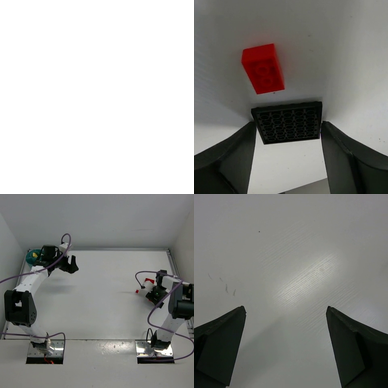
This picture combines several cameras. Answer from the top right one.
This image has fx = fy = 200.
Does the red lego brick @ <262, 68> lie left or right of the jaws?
left
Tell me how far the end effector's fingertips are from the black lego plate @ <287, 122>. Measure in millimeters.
10 mm
